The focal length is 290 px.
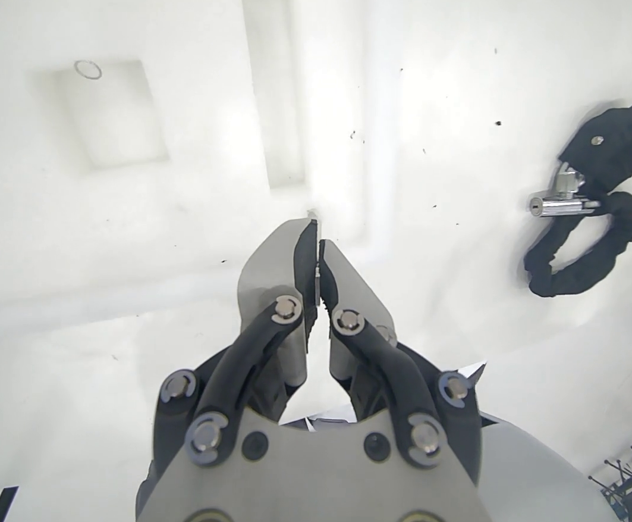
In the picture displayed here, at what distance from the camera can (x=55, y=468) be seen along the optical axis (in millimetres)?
286

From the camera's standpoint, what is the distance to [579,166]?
0.727 feet

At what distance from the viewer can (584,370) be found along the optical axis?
186.6 centimetres

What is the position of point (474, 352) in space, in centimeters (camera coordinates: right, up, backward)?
(19.2, -11.0, -34.2)

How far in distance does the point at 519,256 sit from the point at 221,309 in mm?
285

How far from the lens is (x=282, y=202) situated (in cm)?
16.1

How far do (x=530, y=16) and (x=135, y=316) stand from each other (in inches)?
13.66

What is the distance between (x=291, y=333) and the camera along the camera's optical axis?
89 millimetres

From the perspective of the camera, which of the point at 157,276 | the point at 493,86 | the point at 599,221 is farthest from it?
the point at 599,221

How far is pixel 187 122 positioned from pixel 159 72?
2.2cm

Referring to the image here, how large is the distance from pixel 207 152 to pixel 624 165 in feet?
1.097

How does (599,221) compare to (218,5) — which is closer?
(218,5)

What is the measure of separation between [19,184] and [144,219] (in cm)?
5.6

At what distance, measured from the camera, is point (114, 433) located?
0.897 ft

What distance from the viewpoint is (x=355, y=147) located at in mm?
147

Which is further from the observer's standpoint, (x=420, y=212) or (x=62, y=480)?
(x=62, y=480)

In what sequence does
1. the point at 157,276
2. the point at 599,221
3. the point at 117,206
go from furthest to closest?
the point at 599,221, the point at 157,276, the point at 117,206

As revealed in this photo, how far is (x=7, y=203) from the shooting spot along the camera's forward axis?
127 millimetres

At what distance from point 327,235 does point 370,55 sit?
0.316 feet

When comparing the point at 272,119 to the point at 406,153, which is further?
the point at 406,153

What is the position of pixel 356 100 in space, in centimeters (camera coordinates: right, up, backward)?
(2.0, 7.9, -13.5)

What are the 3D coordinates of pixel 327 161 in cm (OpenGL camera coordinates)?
(0.6, 5.4, -15.1)

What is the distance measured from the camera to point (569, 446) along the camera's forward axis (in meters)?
2.470
